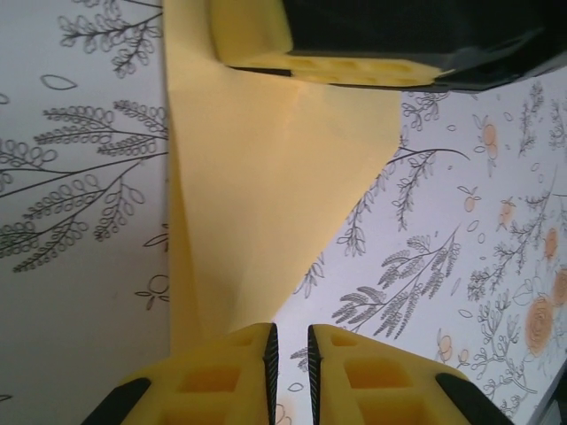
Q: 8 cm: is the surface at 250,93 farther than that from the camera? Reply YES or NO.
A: YES
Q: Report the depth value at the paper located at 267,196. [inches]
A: 4.6
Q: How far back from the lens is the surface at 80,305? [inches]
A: 3.5
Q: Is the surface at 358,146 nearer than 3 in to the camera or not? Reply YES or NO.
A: NO
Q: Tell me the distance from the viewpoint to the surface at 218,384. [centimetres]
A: 7.3
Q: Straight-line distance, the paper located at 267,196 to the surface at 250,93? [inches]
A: 1.3
